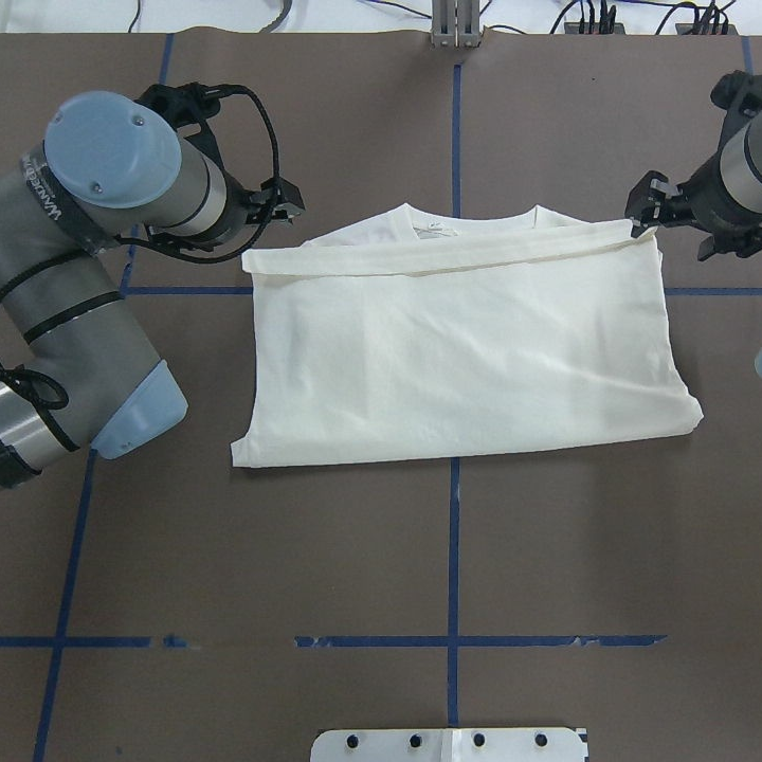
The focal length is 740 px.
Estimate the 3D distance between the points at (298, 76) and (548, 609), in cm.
77.1
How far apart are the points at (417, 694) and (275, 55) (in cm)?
84.5
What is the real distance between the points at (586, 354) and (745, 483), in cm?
22.6
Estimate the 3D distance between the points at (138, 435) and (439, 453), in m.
0.344
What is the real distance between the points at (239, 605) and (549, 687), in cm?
32.7
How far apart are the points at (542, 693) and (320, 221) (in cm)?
60.8
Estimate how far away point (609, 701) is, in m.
0.737
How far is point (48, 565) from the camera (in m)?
0.783
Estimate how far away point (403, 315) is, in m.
0.876
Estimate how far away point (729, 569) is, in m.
0.789
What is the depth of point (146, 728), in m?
0.725
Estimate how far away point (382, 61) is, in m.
1.024
